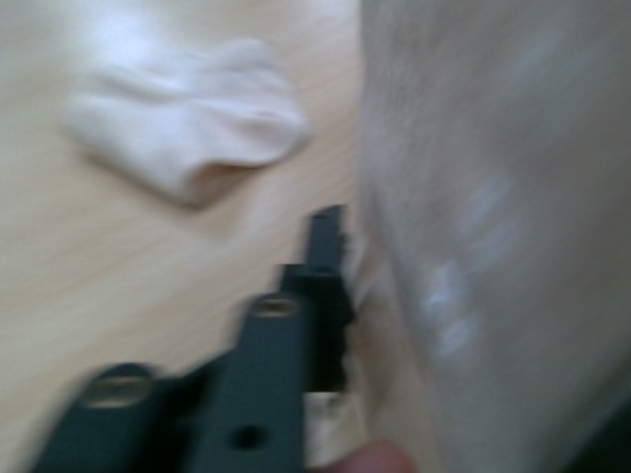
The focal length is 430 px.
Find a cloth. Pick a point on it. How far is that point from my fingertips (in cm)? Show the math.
Where the fingertips would meet: at (377, 265), depth ≈ 11.4 cm
Cloth: at (186, 113), depth ≈ 20.8 cm
Forward = object depth − fingertip depth = 20.8 − 11.4 = 9.4 cm
Right of the fingertips ≈ -8.5 cm
Down from the fingertips ≈ -6.8 cm
Total distance = √(forward² + right² + down²) = √(9.4² + (-8.5)² + (-6.8)²) = 14.4 cm
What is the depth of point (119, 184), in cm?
18.5
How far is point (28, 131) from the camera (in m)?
0.209
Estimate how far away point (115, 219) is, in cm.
17.2
